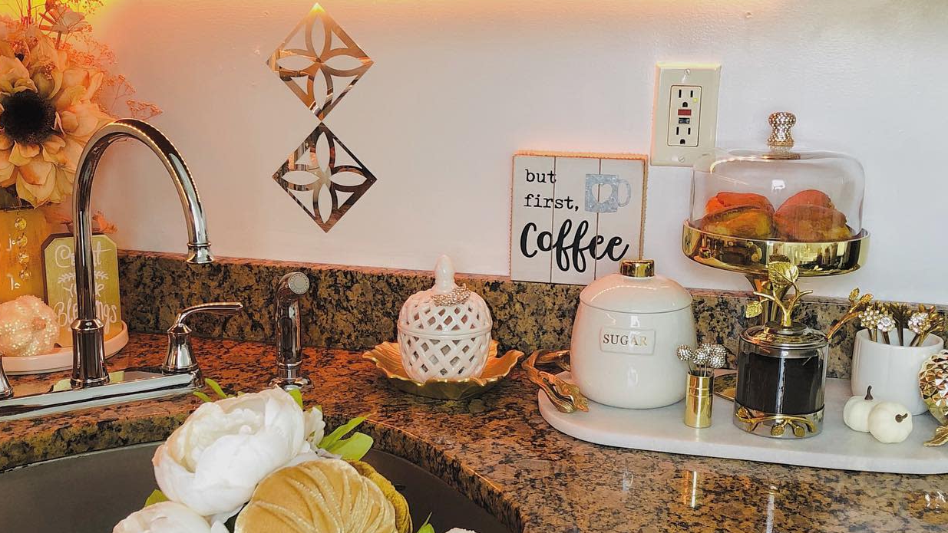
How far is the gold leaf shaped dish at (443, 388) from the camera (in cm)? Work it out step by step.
Edges: (362, 357), (524, 356)
Physical size ≈ 20.9 cm
Size in the image = √((524 - 362)² + (357 - 356)²) = 162 px
Focal length ≈ 1080 px
Depth = focal length × physical size / size in the image = 1080 × 20.9 / 162 = 139.3 cm
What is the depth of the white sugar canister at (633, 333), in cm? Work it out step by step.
Edges: (633, 259), (633, 409)
Physical size ≈ 17.5 cm
Size in the image = 409 - 259 = 150 px
Depth = focal length × physical size / size in the image = 1080 × 17.5 / 150 = 126.0 cm
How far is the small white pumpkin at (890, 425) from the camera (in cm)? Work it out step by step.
Edges: (867, 422), (912, 422)
Physical size ≈ 4.9 cm
Size in the image = 912 - 867 = 45 px
Depth = focal length × physical size / size in the image = 1080 × 4.9 / 45 = 117.6 cm
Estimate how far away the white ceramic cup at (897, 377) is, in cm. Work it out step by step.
Edges: (853, 349), (944, 349)
Physical size ≈ 10.4 cm
Size in the image = 944 - 853 = 91 px
Depth = focal length × physical size / size in the image = 1080 × 10.4 / 91 = 123.4 cm
